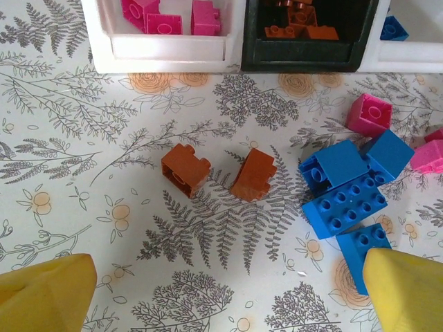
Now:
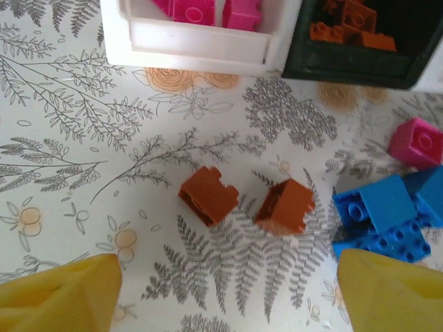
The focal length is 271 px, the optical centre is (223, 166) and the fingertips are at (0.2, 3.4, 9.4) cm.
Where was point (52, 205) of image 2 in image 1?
[58, 189]
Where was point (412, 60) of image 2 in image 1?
[351, 45]
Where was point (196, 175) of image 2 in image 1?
[172, 151]
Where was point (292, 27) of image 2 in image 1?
[242, 28]
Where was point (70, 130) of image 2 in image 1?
[70, 129]
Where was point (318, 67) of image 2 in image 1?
[271, 59]
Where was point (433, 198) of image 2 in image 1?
[381, 157]
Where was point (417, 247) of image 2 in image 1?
[374, 200]
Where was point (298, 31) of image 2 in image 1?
[247, 31]
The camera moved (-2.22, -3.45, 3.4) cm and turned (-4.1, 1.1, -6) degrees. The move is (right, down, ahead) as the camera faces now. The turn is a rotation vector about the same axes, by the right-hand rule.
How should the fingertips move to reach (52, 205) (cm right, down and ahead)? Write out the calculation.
Same point in image 1: (58, 189)
Lens distortion: small
Without the rotation = (58, 189) rotated by (4.1, -1.1, 6) degrees = (50, 152)
Parallax in y = 152 − 205 = -53 px
Pixels from centre = 152 − 166 = -14 px
Depth = (focal length × move down − pixels from centre × move ahead) ÷ parallax = (271 × (-3.45) − (-14) × 3.4) ÷ (-53) = (-934.95 − (-47.6)) ÷ (-53) = -887.35 ÷ (-53) = 16.7 cm
Right of the camera ≈ -10.7 cm
Down from the camera ≈ 2.4 cm
From the fingertips = (right, down, depth) − fingertips = (-10.7, 2.4, 16.7) − (0.2, 3.4, 9.4) = (-10.9, -1.0, 7.3) cm
Between the fingers? no
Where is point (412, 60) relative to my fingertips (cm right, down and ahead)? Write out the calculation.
Same point in image 1: (351, 45)
Lens distortion: small
Without the rotation = (351, 45) rotated by (4.1, -1.1, 6) degrees = (362, 37)
Parallax in x = 362 − 412 = -50 px
Pixels from centre = 362 − 223 = 139 px
Depth = (focal length × move right − pixels from centre × move ahead) ÷ parallax = (271 × (-2.22) − 139 × 3.4) ÷ (-50) = (-601.62 − 472.6) ÷ (-50) = -1074.22 ÷ (-50) = 21.5 cm
Right of the camera ≈ 15.2 cm
Down from the camera ≈ -8.6 cm
From the fingertips = (right, down, depth) − fingertips = (15.2, -8.6, 21.5) − (0.2, 3.4, 9.4) = (15.0, -12.0, 12.1) cm
Between the fingers? no
